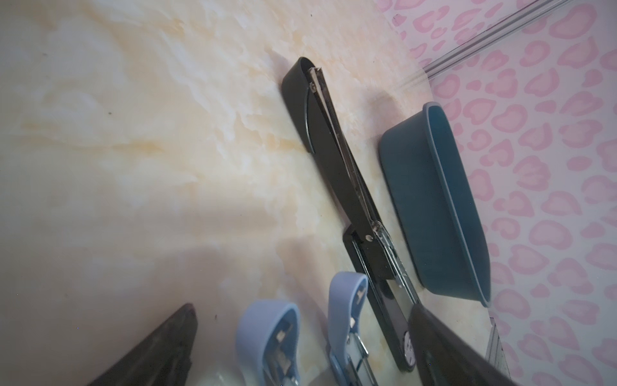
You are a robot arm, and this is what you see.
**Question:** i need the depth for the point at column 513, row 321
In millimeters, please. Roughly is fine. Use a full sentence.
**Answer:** The point at column 513, row 321 sits 590 mm from the camera.

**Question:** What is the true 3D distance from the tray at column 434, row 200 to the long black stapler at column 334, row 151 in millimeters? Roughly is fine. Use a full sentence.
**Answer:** A string stretched from the tray at column 434, row 200 to the long black stapler at column 334, row 151 would measure 148 mm.

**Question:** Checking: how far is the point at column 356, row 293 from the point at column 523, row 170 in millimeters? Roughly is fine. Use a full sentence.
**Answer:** The distance of the point at column 356, row 293 from the point at column 523, row 170 is about 739 mm.

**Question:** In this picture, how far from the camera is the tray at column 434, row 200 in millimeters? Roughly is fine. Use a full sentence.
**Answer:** The distance from the camera to the tray at column 434, row 200 is 241 mm.

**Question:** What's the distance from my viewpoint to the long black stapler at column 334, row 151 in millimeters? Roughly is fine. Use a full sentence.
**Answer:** The distance from the camera to the long black stapler at column 334, row 151 is 171 mm.

